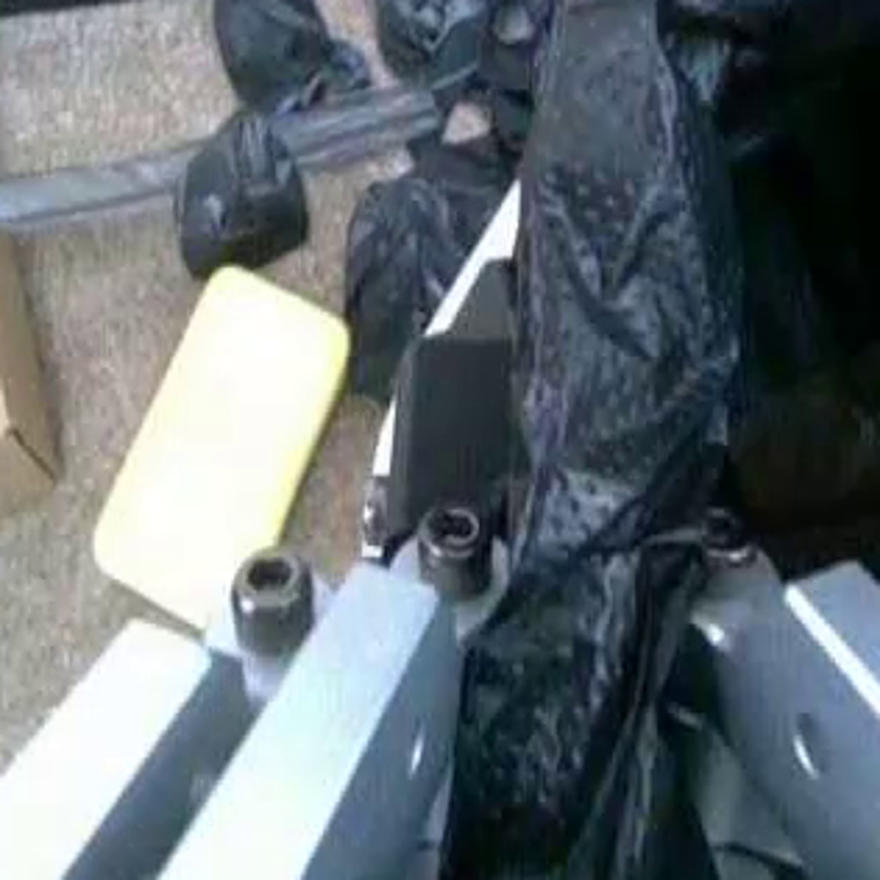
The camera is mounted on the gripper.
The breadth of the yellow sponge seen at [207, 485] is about 7 centimeters.
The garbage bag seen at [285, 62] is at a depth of 47 centimeters.
